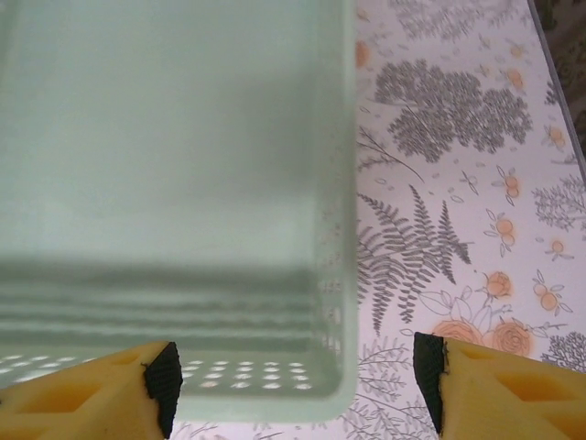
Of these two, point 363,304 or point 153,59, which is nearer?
point 363,304

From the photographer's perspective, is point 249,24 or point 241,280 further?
point 249,24

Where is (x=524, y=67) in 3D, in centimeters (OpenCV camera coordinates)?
(19.6, -13.0, 30.2)

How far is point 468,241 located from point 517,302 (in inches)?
2.16

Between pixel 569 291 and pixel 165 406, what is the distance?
29.3 centimetres

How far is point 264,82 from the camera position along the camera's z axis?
276mm

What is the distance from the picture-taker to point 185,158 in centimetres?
25.8

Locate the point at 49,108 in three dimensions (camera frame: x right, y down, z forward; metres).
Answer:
(-0.180, -0.081, 0.259)

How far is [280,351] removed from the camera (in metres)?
0.23

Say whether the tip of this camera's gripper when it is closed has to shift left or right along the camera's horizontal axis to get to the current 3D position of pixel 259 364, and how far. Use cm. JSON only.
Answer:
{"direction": "left", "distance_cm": 2.3}

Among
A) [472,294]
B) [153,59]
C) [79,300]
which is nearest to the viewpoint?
[79,300]

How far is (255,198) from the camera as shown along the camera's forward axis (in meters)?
0.26

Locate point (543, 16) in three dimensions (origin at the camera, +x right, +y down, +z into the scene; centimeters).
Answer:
(25.2, -20.7, 36.0)

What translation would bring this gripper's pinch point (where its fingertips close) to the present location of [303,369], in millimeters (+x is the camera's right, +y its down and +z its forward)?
(3, 51, 113)

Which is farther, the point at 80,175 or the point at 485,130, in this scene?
the point at 485,130

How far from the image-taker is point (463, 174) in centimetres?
27.5

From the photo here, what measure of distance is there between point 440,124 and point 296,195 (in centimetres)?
13.2

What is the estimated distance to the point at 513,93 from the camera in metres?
0.29

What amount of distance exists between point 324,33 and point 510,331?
0.27 meters

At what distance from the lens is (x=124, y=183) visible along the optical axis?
25.1 cm

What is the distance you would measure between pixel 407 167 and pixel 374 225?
5.4cm

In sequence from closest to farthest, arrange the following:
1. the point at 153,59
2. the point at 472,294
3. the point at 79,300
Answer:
1. the point at 79,300
2. the point at 472,294
3. the point at 153,59

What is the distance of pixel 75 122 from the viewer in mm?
259

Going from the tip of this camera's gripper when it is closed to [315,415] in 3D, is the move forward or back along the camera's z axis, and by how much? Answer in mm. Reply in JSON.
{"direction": "forward", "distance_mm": 64}

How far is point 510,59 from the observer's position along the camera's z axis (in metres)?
0.30

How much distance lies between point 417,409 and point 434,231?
12.2 centimetres

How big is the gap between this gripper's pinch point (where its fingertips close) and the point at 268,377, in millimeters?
103
